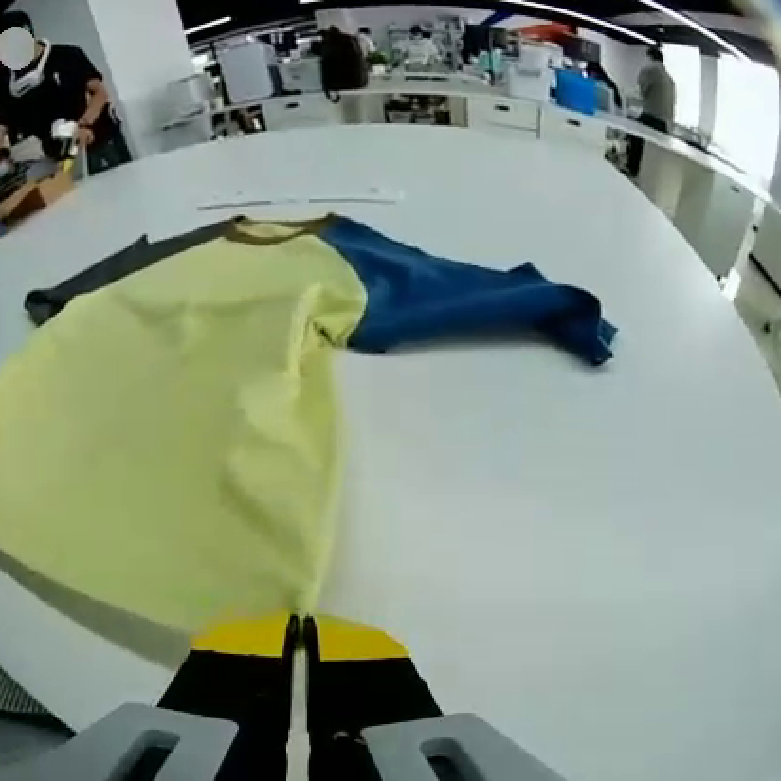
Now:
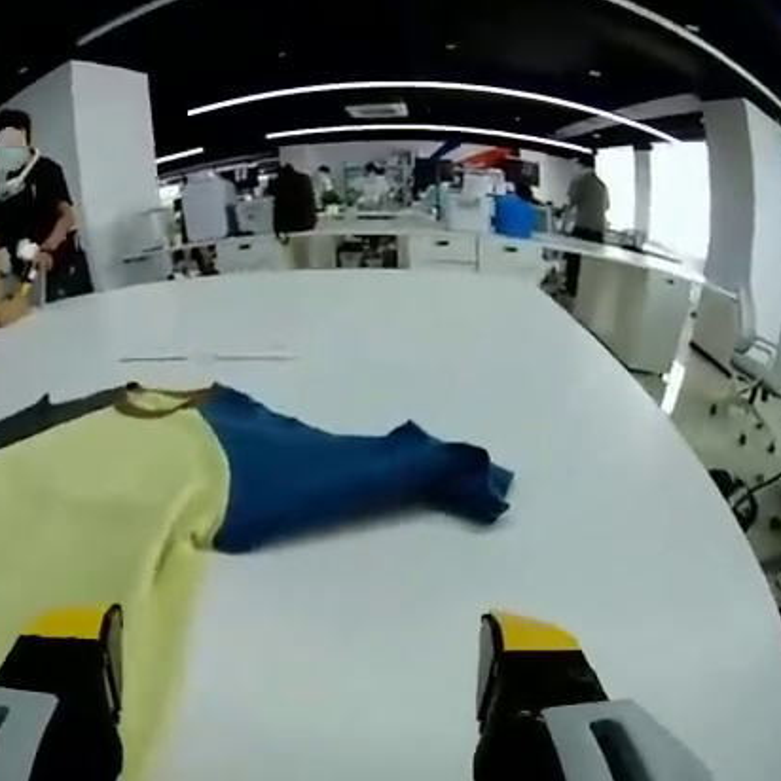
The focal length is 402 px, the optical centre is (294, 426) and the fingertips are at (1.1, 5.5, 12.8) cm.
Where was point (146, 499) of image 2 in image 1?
[279, 308]
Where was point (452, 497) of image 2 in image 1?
[566, 336]
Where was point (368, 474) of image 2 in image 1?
[494, 302]
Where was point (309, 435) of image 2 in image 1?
[435, 262]
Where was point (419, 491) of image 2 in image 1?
[540, 325]
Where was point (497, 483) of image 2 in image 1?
[603, 333]
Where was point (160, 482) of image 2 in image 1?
[291, 294]
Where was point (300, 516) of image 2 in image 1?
[431, 329]
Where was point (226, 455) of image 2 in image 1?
[356, 271]
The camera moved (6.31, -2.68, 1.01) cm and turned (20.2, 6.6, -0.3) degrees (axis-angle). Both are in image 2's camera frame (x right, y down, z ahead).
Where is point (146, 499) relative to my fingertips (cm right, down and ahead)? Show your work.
Match in image 1: (279, 308)
Lens distortion: too large to triangulate
Estimated depth ≈ 28.2 cm
Right of the camera ≈ -11.0 cm
Down from the camera ≈ 5.4 cm
From the fingertips = (right, down, depth) - fingertips = (-11.0, 5.4, 28.2) - (1.1, 5.5, 12.8) = (-12.1, -0.1, 15.4) cm
Between the fingers? no
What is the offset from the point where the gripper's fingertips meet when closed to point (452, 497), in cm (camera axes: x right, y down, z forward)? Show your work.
Match in image 1: (566, 336)
Lens distortion: too large to triangulate
Estimated depth ≈ 25.1 cm
Right of the camera ≈ 10.5 cm
Down from the camera ≈ 4.7 cm
From the fingertips = (right, down, depth) - fingertips = (10.5, 4.7, 25.1) - (1.1, 5.5, 12.8) = (9.4, -0.8, 12.3) cm
Between the fingers? no
